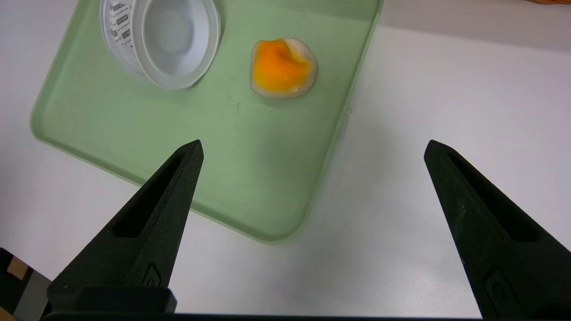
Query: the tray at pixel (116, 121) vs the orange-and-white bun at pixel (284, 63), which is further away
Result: The tray.
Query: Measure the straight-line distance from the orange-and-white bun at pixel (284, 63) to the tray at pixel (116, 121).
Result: 22.2 centimeters.
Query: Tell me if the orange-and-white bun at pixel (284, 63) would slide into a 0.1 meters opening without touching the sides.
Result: Yep.
